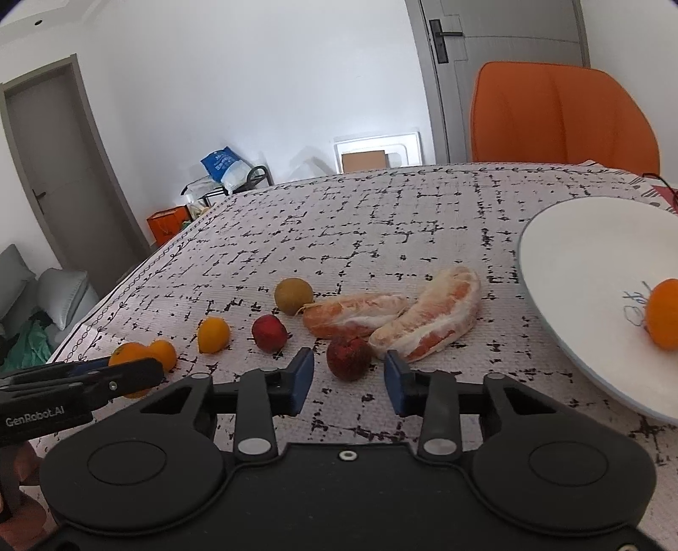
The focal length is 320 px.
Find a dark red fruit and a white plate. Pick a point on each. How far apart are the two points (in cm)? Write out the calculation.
Dark red fruit: pixel (348, 356), depth ≈ 16.4 cm
White plate: pixel (585, 271), depth ≈ 17.3 cm
Offset across the image ≈ 16.9 cm
Depth offset = 17.3 - 16.4 = 0.9 cm
Straight-line distance = sqrt(offset across the image^2 + depth offset^2) = sqrt(16.9^2 + 0.9^2) = 16.9 cm
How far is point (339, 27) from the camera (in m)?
1.212
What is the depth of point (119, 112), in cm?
177.0
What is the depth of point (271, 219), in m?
0.384
